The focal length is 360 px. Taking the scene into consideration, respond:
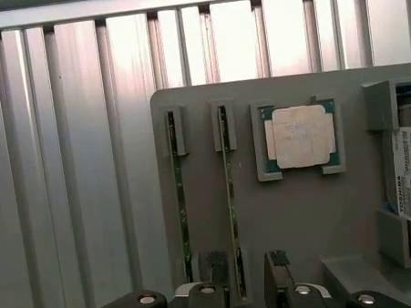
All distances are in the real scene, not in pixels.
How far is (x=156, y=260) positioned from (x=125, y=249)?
2.6 centimetres

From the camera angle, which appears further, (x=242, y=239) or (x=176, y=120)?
(x=242, y=239)

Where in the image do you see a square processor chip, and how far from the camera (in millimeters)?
(299, 137), 253 millimeters

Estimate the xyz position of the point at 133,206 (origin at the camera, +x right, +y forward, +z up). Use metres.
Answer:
(-0.055, 0.281, -0.040)

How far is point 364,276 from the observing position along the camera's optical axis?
0.237 m

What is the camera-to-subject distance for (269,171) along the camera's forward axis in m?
0.258

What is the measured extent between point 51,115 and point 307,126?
0.637 feet

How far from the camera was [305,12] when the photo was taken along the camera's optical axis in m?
0.273

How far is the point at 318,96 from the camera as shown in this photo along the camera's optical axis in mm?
255

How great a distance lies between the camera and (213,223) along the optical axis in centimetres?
27.3

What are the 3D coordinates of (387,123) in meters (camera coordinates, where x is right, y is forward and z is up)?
(0.123, 0.234, 0.021)

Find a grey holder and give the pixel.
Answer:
(345,228)

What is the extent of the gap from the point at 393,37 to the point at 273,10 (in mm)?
95

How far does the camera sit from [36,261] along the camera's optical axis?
28.8 cm

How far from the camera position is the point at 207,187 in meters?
0.272

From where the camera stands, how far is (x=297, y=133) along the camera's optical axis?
25.3 centimetres

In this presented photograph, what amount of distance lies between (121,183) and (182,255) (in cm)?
7.3
